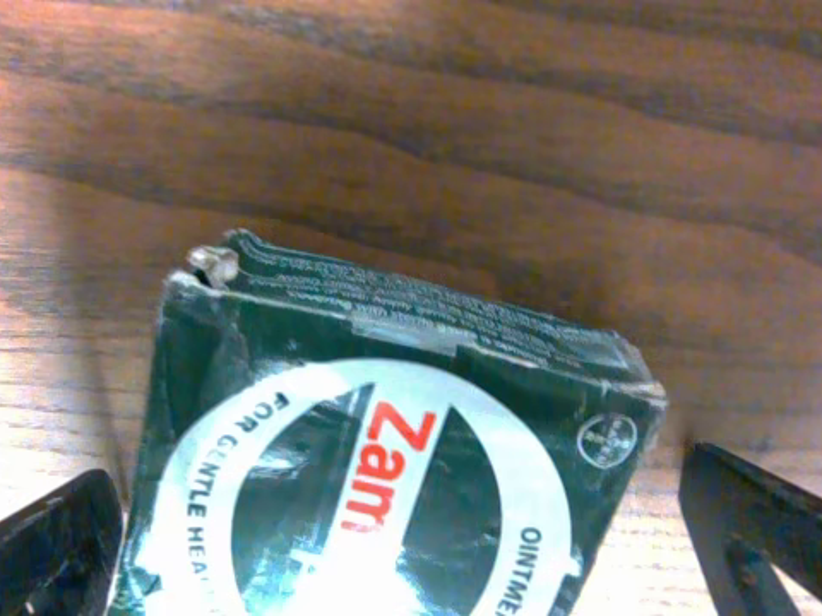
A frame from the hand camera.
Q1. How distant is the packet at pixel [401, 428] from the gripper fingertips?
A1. 3.0 centimeters.

